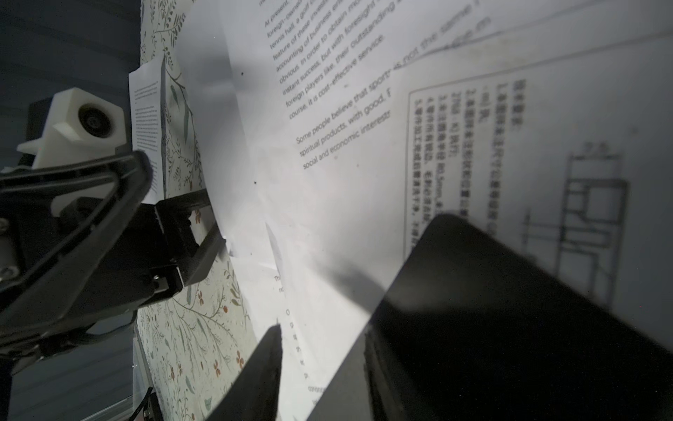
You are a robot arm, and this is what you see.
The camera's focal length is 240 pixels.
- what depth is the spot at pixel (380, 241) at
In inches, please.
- 3.6 inches
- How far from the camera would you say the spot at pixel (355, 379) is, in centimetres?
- 10.3 centimetres
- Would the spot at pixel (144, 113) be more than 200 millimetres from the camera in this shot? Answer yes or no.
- yes
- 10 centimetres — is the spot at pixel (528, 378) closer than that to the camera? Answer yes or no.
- yes
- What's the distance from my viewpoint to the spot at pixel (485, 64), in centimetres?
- 6.6 centimetres
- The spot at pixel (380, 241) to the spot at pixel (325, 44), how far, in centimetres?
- 8.5 centimetres
